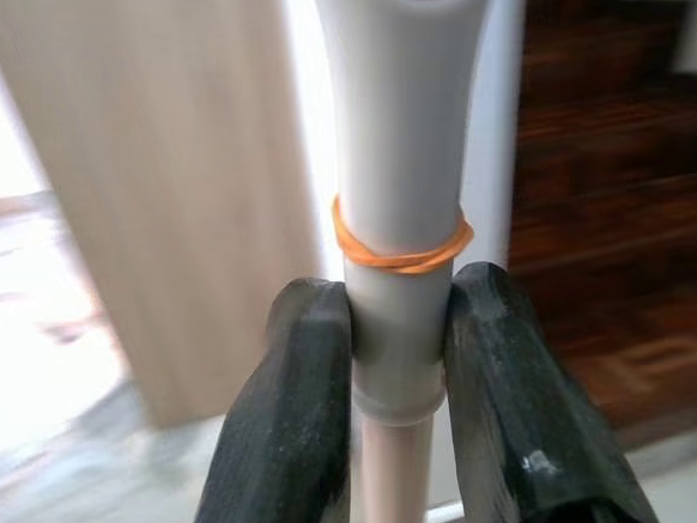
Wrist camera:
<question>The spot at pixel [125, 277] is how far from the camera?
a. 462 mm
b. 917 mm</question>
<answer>b</answer>
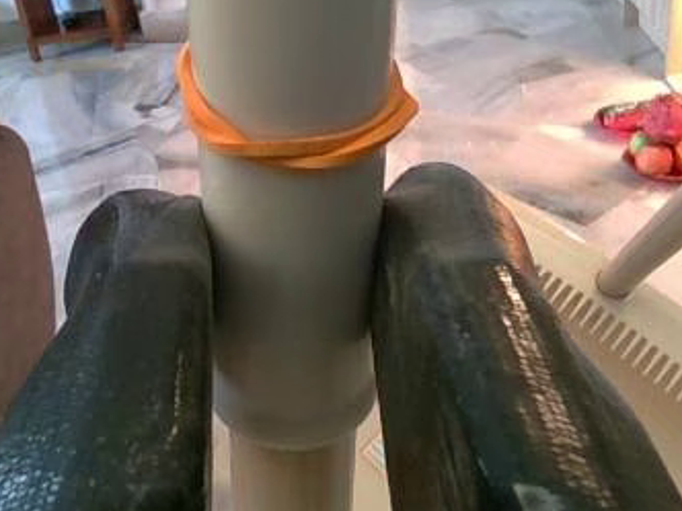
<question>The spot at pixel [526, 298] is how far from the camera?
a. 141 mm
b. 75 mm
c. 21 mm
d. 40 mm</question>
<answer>b</answer>
